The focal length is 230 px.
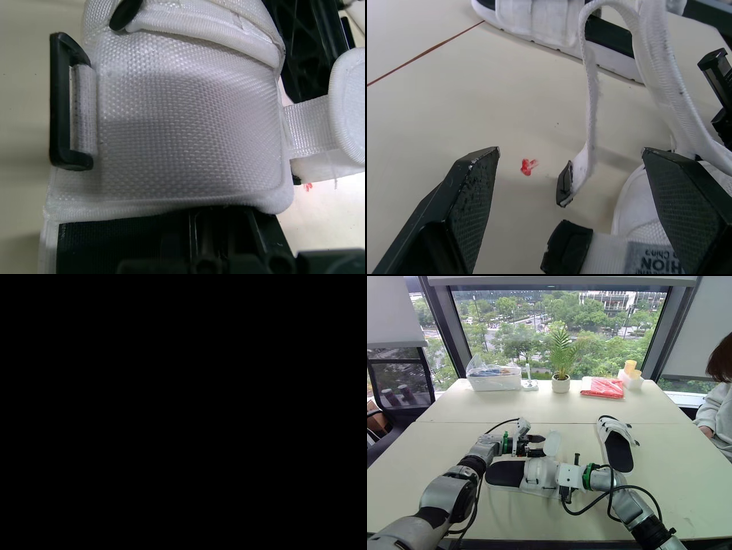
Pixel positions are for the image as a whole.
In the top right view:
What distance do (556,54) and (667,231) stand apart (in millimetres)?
226

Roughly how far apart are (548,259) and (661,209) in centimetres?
5.5

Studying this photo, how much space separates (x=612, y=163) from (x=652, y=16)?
0.104m

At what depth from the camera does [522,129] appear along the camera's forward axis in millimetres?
165

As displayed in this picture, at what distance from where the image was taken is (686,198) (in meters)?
0.069

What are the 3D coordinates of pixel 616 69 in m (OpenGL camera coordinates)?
(0.075, 0.077, -0.255)

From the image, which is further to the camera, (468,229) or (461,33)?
(461,33)

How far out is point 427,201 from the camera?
0.201 feet

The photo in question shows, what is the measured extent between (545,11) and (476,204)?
0.232m

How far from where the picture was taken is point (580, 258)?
0.102 m

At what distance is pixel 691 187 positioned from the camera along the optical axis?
0.219 ft

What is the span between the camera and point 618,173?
0.154 m

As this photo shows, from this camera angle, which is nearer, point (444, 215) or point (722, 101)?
point (444, 215)

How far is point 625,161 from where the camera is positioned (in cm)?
16.3

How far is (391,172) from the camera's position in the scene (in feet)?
0.389

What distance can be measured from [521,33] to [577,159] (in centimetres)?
18.7

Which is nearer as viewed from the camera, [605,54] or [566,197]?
[566,197]

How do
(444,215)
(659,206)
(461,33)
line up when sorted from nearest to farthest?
(444,215), (659,206), (461,33)

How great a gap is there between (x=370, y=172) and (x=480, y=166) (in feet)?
0.265

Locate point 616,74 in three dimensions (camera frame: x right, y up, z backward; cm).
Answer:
(7.7, 7.3, -26.0)

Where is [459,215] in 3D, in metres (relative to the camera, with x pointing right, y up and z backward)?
(-0.025, -0.022, -0.062)

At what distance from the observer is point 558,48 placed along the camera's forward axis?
0.863 feet

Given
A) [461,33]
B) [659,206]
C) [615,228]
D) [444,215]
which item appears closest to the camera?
[444,215]
